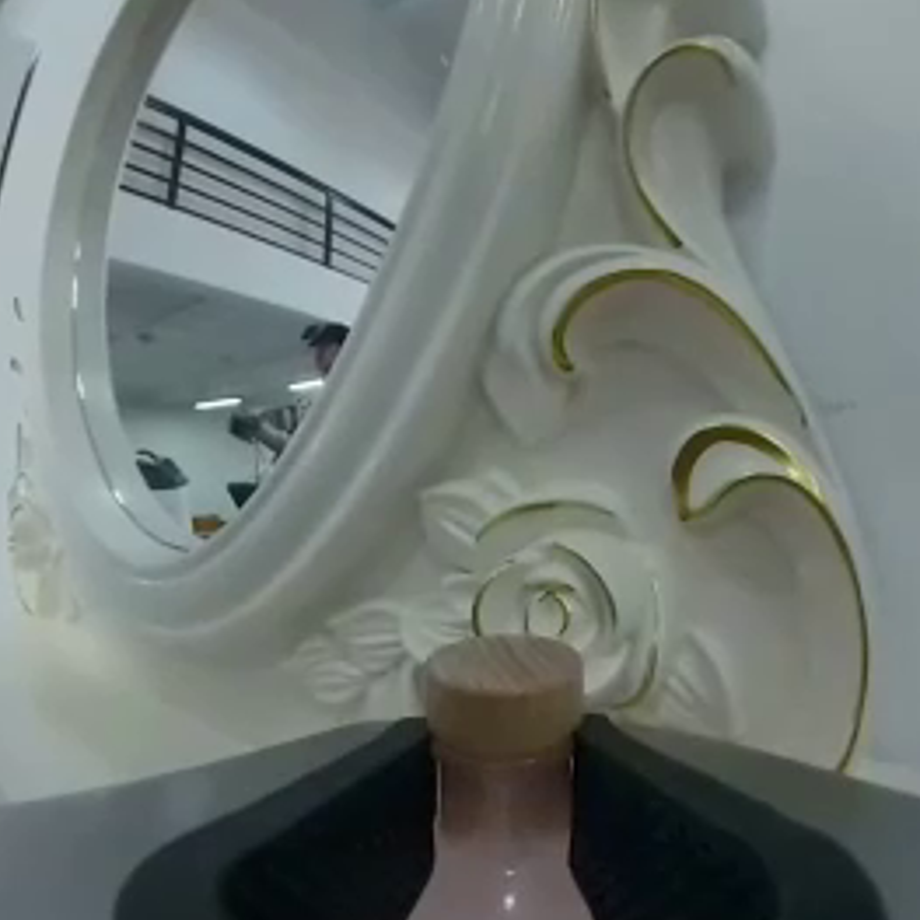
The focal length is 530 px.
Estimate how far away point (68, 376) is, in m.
0.373
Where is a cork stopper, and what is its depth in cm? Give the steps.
Location: (505, 694)
Opposite edges: (421, 699), (582, 699)
Span in pixels = 582 - 421 = 161 px
Actual span ≈ 3.1 cm
Depth = focal length × actual span / span in pixels = 530 × 3.1 / 161 = 10.2 cm
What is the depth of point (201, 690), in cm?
25.6
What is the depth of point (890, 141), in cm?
12.9
